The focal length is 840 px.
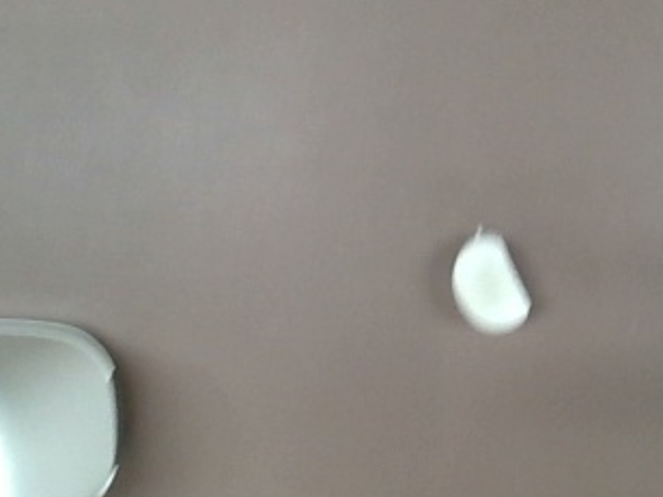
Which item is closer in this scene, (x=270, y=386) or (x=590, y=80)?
(x=590, y=80)

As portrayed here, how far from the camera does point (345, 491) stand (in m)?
0.610

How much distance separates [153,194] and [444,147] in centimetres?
21.1

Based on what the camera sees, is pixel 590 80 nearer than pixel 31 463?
No

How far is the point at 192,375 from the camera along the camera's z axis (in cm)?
61.9

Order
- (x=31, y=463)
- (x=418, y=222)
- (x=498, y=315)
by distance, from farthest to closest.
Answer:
(x=418, y=222)
(x=498, y=315)
(x=31, y=463)

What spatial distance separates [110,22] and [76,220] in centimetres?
14.3

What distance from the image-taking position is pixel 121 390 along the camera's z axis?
62.6 cm

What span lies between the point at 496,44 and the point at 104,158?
29.0 cm

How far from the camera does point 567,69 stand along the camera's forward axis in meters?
0.570

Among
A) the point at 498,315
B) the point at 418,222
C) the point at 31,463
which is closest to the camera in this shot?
the point at 31,463

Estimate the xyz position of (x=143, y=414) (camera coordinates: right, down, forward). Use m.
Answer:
(-0.138, 0.123, 0.626)

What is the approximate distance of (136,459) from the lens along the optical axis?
0.629m

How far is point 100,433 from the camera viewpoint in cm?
58.5

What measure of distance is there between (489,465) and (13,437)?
1.044ft

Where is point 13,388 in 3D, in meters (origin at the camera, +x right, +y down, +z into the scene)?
(-0.184, 0.082, 0.499)

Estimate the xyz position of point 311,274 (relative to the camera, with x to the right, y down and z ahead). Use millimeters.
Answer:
(-14, 19, 603)

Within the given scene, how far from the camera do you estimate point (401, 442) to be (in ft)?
1.975

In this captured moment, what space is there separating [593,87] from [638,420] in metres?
0.239

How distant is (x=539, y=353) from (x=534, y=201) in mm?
109

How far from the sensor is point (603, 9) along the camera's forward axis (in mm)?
563

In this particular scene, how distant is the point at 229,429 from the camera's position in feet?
2.028

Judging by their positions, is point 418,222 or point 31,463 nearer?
point 31,463
